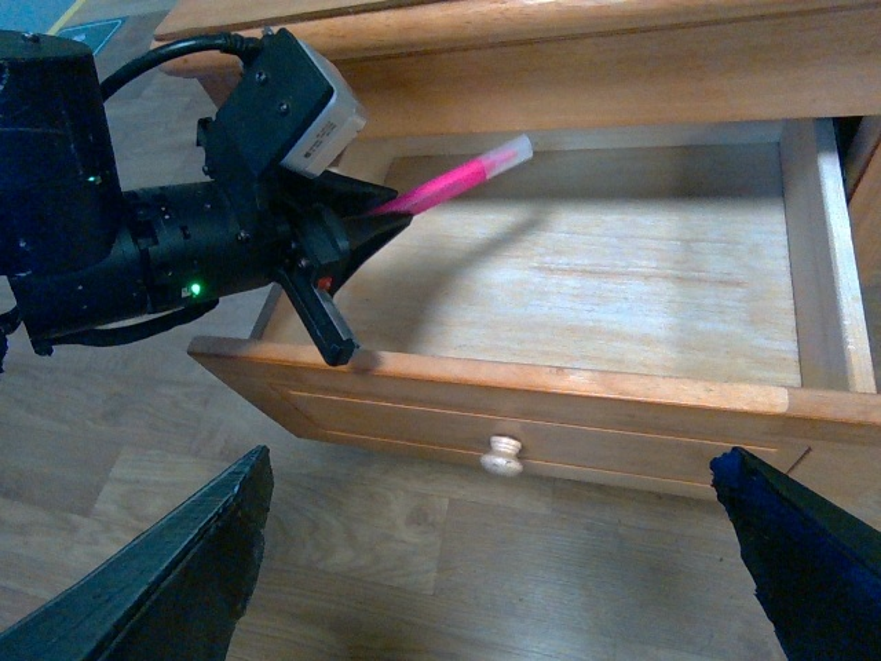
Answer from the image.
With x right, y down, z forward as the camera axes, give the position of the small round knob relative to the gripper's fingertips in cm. (2.7, 4.3, 21.3)
